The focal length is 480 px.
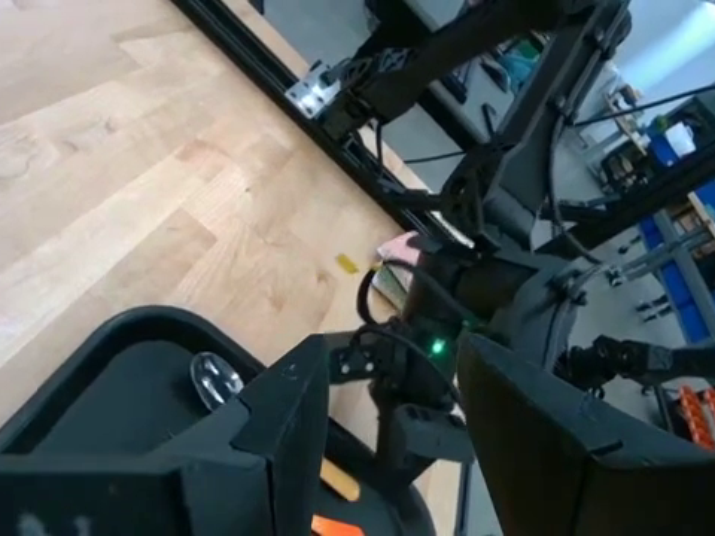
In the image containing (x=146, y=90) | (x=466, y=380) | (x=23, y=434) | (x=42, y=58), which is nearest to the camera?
(x=466, y=380)

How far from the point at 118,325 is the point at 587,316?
13.521 ft

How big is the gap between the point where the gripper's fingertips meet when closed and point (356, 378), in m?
0.274

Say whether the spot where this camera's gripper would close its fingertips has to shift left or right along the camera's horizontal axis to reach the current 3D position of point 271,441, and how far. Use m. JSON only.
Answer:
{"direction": "left", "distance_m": 0.019}

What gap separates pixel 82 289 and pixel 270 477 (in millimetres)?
364

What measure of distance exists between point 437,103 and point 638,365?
640 mm

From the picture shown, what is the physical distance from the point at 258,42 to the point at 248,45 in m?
0.029

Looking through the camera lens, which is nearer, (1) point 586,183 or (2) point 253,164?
(2) point 253,164

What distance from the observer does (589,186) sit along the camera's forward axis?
562.5 centimetres

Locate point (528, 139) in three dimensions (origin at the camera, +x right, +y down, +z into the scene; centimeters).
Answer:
(13.2, -10.0, 37.6)

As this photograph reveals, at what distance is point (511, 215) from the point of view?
1.224 feet

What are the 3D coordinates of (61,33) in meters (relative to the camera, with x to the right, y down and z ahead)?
(-0.299, -0.237, 0.480)

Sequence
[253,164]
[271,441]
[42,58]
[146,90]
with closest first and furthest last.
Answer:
[271,441] < [42,58] < [146,90] < [253,164]

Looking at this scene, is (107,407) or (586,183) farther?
(586,183)

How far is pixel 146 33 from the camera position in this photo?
0.574 meters

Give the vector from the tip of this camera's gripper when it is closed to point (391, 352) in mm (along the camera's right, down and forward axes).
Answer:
(16, 43, 255)

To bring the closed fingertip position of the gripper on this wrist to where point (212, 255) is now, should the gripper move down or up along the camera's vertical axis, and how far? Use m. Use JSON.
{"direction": "up", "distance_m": 0.032}

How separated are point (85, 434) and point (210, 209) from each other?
0.831 ft

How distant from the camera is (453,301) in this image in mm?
350

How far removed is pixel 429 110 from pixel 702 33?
17.253ft

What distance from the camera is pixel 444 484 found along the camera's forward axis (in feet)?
1.713

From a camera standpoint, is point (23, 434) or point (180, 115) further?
point (180, 115)

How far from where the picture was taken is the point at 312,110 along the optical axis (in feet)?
2.293

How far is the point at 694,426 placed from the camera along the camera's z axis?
3.430 meters

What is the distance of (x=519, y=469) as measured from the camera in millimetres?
75

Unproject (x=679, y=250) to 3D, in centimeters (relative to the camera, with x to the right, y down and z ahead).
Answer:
(303.9, -16.1, 455.5)

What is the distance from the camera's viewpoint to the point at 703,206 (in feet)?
15.610
